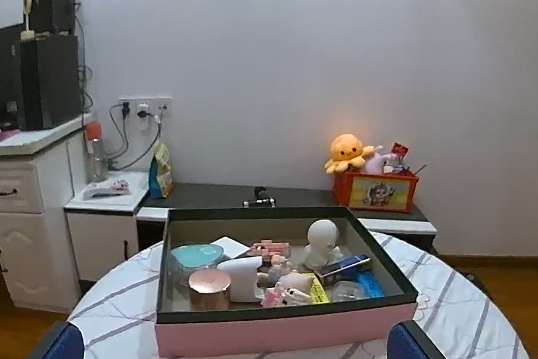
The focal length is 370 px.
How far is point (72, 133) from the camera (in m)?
1.378
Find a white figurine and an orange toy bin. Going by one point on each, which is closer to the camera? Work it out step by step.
White figurine: pixel (322, 251), depth ≈ 47.9 cm
Orange toy bin: pixel (354, 189), depth ≈ 141.6 cm
Compare the depths: 47.9 < 141.6
Answer: white figurine
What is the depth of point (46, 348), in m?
0.087
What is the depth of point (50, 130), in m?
1.229
